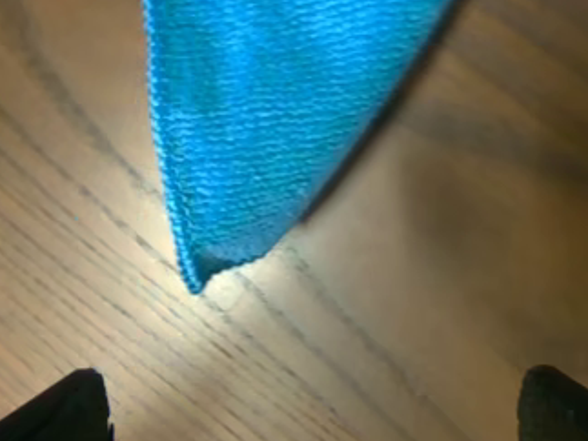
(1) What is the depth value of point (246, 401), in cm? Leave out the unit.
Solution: 18
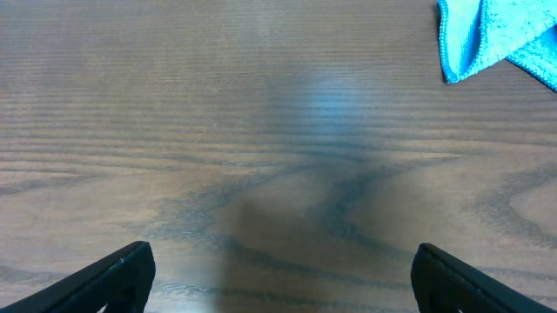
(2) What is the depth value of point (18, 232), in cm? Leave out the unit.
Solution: 18
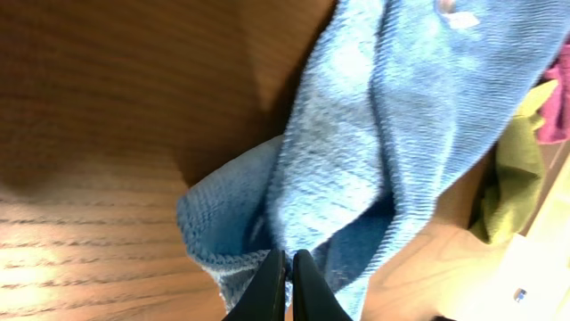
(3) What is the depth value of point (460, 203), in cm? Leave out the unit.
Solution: 36
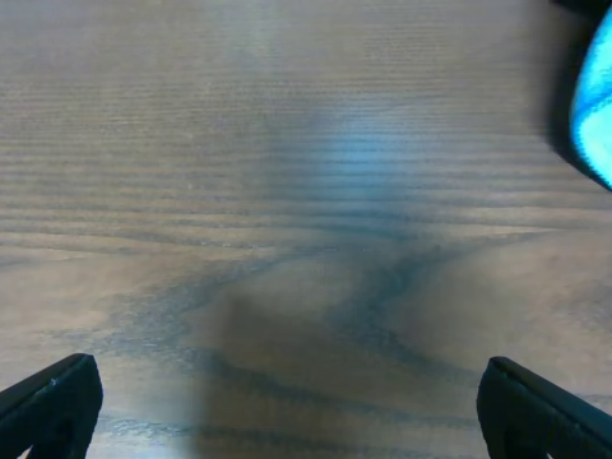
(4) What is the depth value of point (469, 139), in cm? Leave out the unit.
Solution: 22
